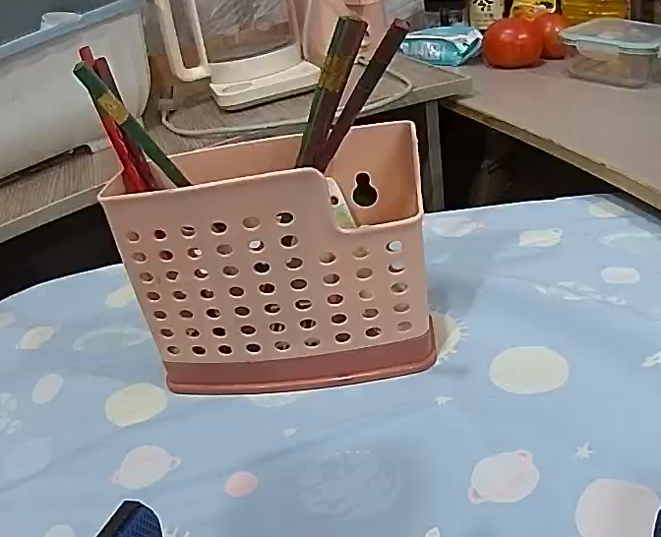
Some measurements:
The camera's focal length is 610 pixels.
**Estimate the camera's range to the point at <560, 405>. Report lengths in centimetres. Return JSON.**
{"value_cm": 33.2}

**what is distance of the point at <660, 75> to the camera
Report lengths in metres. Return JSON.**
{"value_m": 0.766}

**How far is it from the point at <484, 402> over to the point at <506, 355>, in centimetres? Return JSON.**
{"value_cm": 4.5}

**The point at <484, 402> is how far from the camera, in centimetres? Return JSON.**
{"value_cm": 34.8}

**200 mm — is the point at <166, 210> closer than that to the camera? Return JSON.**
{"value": false}

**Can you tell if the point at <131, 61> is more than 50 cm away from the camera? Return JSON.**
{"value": true}

